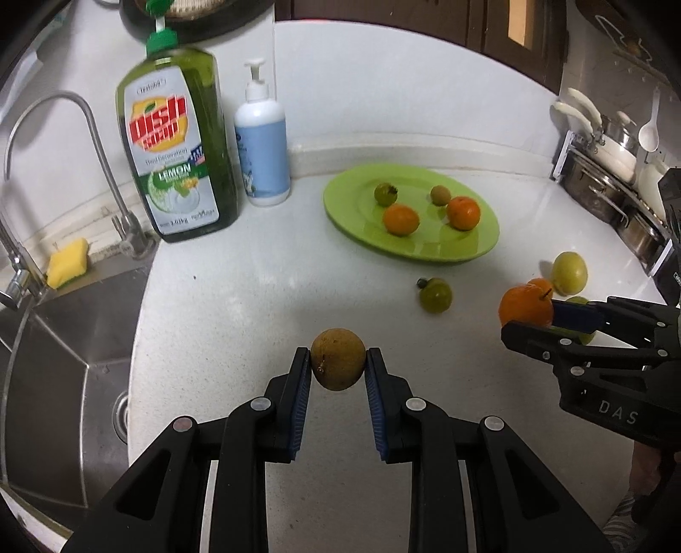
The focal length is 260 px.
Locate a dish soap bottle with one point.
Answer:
[177,145]

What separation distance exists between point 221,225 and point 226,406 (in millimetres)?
207

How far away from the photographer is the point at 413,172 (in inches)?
14.13

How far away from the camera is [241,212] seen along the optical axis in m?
0.309

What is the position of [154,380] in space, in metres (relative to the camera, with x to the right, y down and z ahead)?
(-0.145, 0.072, 0.161)

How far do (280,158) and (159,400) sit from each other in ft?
0.909

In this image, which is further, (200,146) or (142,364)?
(200,146)

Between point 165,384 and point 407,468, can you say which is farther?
point 165,384

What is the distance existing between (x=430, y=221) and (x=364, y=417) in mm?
235

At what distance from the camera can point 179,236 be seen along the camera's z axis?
26.4 centimetres

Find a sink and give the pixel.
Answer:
(64,362)

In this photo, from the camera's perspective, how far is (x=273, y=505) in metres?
0.113

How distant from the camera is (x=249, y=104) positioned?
8.74 inches

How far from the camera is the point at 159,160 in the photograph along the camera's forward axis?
0.619 ft

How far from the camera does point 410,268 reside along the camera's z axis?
0.245 meters

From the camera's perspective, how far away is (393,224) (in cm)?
25.4

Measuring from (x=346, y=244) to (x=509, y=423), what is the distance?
0.224m

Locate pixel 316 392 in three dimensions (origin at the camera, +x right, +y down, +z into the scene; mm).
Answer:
(-14, 69, 165)

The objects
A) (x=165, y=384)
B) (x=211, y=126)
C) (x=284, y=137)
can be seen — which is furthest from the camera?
(x=284, y=137)

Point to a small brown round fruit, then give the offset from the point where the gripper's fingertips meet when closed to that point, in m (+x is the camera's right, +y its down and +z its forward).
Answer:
[337,360], offset (0.000, -0.005, -0.024)
